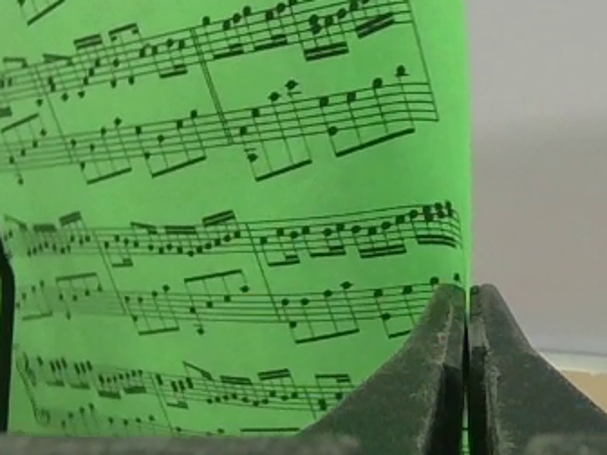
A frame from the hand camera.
Depth ordering question: point (74, 170) in front of point (557, 259) relative to the camera?
=> Yes
How far away does point (286, 49) sit from the point where this was shot? No need to be exact.
=> Roughly 14cm
Point (118, 201) is less than 10cm from camera, true?
=> No
What is the depth value of point (304, 277)? No need to be exact.
=> Roughly 17cm
Give me the depth of point (170, 18). No need to be exact.
=> Roughly 16cm
